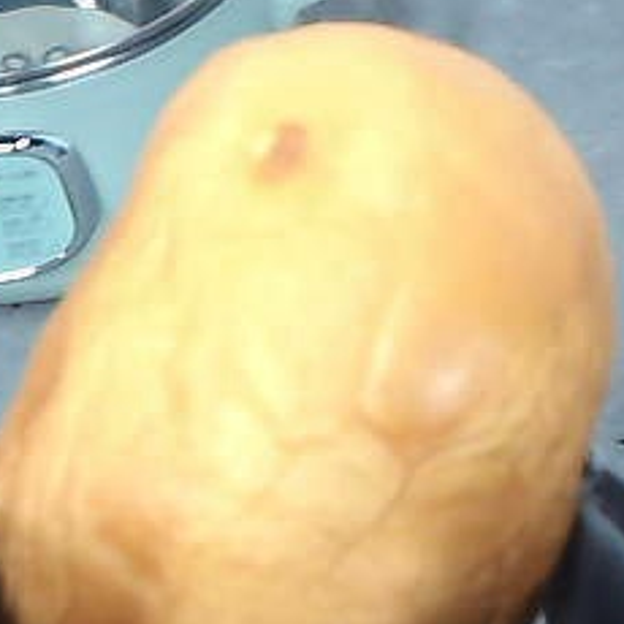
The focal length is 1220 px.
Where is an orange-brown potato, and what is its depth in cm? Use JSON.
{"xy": [283, 476], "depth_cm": 9.0}
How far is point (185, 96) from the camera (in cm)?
11.2
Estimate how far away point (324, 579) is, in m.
0.090
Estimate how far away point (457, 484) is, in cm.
9.3
